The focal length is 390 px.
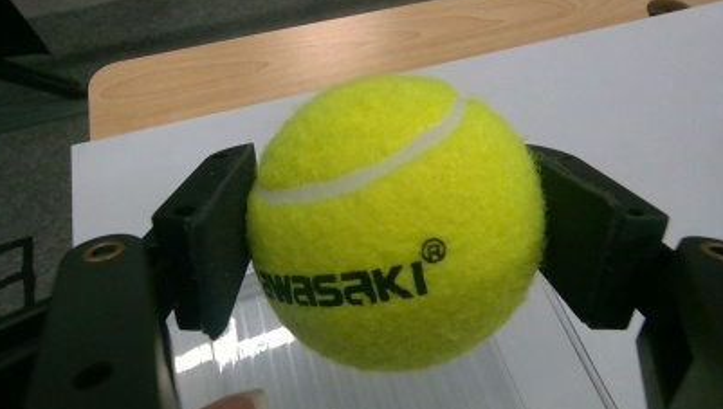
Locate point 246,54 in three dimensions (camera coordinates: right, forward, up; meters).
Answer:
(-0.101, 0.343, 0.131)

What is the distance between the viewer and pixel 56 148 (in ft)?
3.65

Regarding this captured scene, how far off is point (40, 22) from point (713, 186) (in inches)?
67.76

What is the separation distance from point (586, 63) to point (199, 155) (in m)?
0.32

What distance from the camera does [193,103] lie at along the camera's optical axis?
31.8cm

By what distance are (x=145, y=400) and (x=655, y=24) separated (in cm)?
46.1

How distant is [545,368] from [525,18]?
324 mm

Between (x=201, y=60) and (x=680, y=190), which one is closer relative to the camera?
(x=680, y=190)

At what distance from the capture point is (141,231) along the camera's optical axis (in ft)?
0.81

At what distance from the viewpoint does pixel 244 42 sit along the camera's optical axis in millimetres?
350

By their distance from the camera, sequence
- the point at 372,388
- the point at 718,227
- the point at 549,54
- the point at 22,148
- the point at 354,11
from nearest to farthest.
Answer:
the point at 372,388
the point at 718,227
the point at 549,54
the point at 22,148
the point at 354,11

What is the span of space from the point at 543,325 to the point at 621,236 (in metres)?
0.18

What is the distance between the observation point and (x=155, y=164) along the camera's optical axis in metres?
0.27

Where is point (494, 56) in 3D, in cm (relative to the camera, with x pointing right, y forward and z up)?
(11.1, 32.5, 12.3)

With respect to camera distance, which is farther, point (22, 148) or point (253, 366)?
point (22, 148)

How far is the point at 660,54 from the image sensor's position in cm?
33.3

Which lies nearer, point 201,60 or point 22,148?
point 201,60

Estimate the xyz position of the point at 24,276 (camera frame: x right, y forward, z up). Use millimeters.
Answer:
(-816, 941, -174)

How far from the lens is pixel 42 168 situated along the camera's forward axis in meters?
1.08

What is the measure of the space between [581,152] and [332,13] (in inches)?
49.30

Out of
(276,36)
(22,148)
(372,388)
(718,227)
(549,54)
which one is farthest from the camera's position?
(22,148)

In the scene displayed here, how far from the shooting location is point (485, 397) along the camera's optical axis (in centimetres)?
20.5

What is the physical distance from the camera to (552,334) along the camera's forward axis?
0.729 feet
